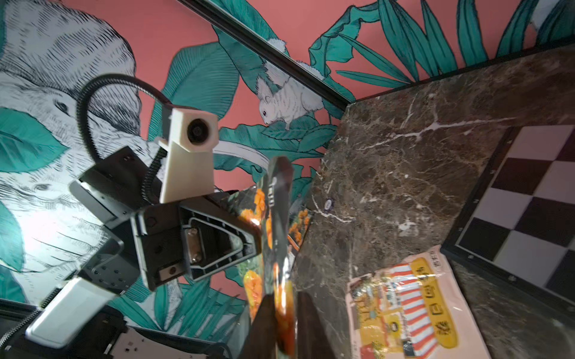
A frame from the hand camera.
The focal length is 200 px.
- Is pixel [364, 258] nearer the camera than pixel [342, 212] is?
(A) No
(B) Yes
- B
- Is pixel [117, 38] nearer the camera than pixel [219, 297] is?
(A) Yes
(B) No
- A
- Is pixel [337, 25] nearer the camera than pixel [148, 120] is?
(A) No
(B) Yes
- B
